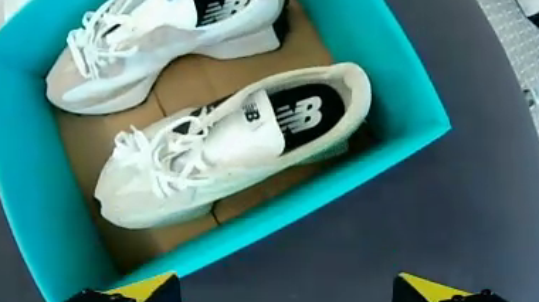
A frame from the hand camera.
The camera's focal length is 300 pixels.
### What's the depth to the shoe at (165, 175) (metres)?
About 0.229 m

### Does the white tongue at (247, 136) surpass 0.036 m in width?
Yes

### What distance is the black insole at (311, 108) from the camera at (metres)?
About 0.292 m

### what's the real distance the black insole at (311, 108) to the shoe at (165, 175)
Use metres.
About 0.153 m

